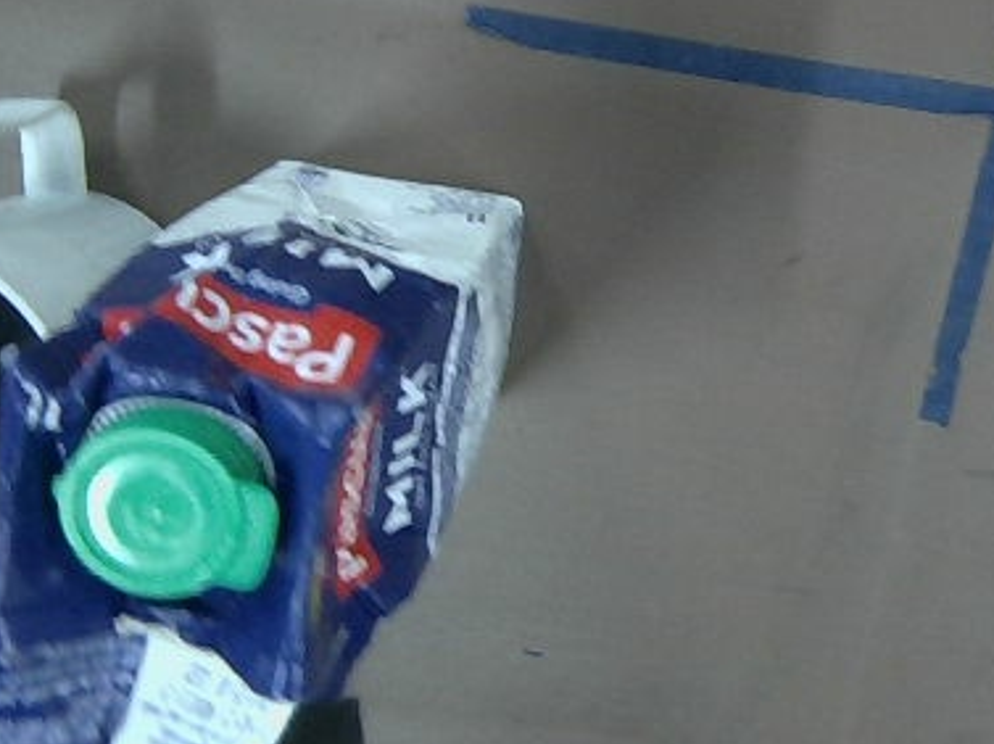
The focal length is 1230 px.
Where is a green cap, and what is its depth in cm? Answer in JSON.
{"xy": [167, 502], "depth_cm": 20.4}
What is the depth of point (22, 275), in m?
0.293
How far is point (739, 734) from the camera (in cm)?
42.0
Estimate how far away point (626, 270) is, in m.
0.378
